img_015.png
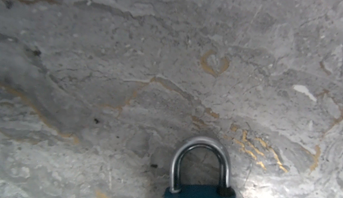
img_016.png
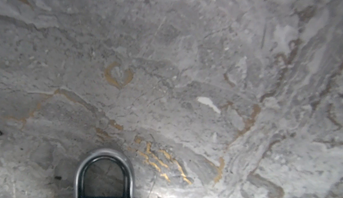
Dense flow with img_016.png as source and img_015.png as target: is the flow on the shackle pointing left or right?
right
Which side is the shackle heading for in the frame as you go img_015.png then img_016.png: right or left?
left
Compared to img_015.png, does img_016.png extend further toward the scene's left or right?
right
